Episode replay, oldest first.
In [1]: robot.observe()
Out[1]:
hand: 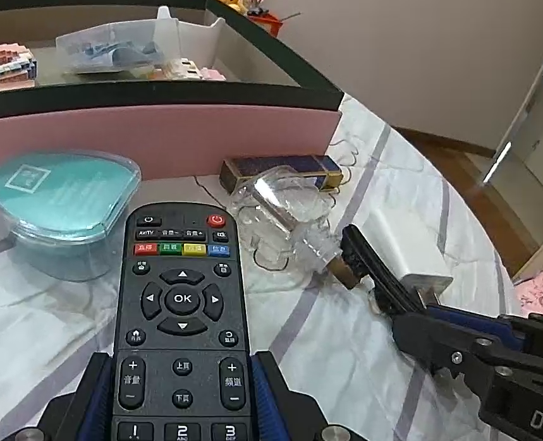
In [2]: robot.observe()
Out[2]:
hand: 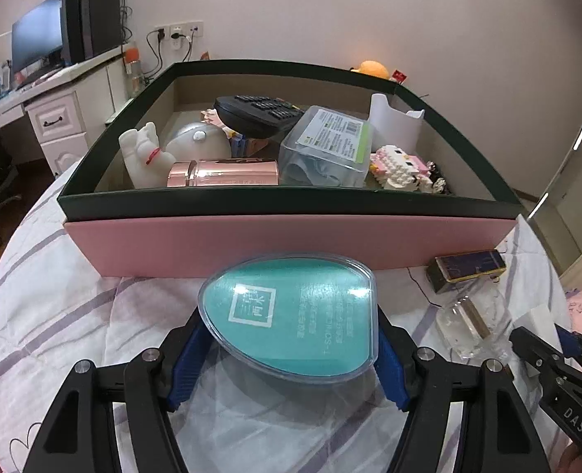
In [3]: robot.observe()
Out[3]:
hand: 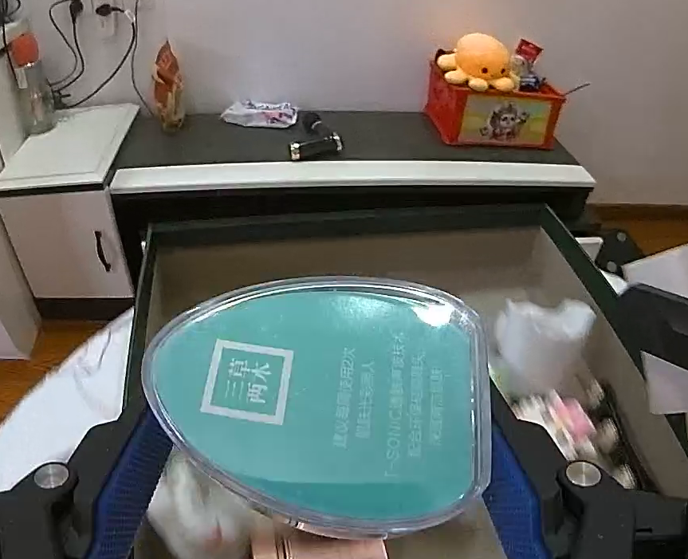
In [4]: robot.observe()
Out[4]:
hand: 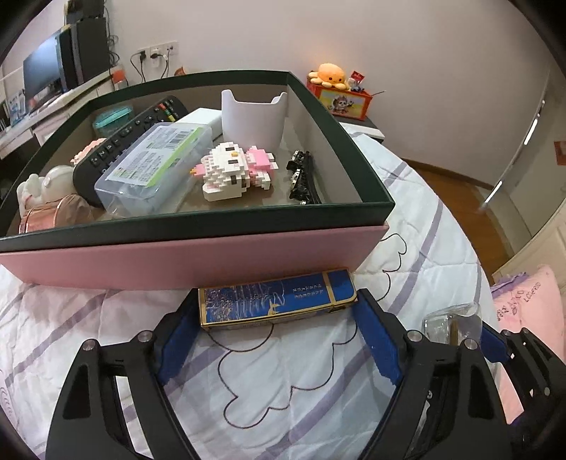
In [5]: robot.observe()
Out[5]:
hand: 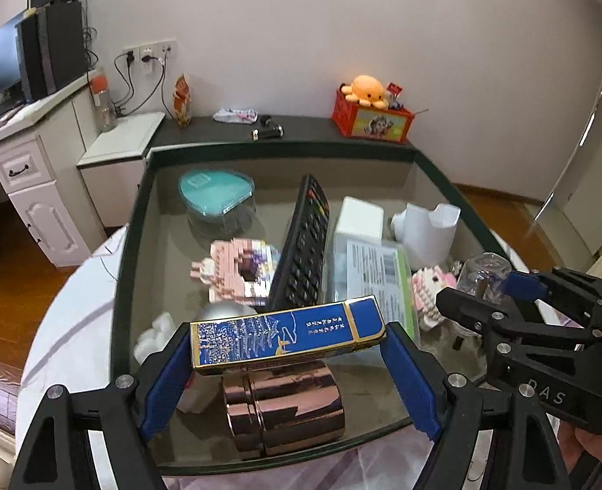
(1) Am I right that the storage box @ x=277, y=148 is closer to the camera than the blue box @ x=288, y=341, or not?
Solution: no
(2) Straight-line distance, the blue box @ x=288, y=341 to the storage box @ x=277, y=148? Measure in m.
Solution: 0.188 meters
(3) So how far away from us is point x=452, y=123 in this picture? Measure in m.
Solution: 1.350 meters
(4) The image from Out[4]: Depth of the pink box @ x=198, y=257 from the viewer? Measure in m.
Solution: 0.085 meters
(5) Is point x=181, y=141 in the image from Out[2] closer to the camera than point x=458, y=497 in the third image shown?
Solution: no
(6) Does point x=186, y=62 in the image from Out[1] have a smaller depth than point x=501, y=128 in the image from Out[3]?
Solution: yes
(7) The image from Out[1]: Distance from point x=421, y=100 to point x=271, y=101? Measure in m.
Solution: 2.254 meters
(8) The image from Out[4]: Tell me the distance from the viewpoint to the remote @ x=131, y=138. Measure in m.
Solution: 0.147 meters
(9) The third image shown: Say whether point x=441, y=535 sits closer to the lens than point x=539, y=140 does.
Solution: yes
